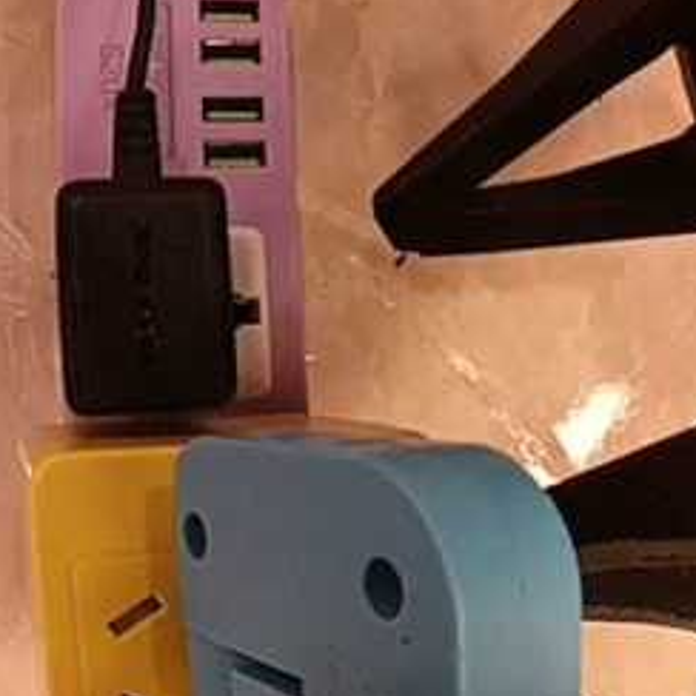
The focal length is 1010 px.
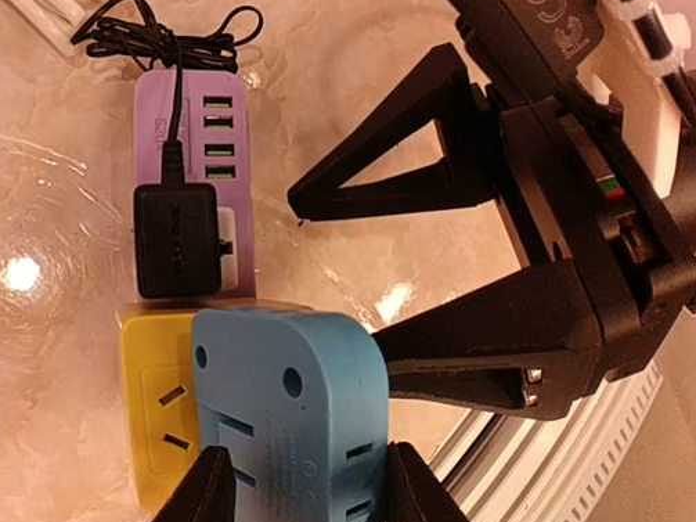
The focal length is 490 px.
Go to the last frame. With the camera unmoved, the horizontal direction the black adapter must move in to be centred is right.
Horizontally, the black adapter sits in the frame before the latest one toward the left.
